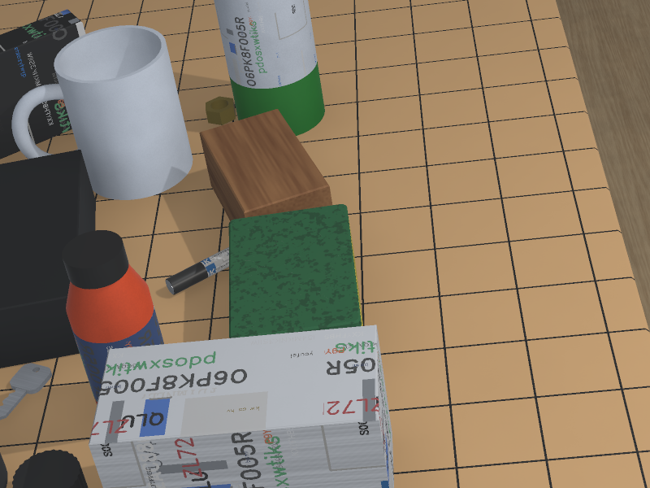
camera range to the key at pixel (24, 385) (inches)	28.9
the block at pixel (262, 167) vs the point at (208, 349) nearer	point at (208, 349)
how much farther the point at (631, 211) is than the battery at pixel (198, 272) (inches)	45.4
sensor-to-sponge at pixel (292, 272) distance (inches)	28.4
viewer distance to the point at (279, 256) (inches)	28.9
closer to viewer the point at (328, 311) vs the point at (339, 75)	point at (328, 311)
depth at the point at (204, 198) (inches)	33.8
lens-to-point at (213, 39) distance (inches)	40.4
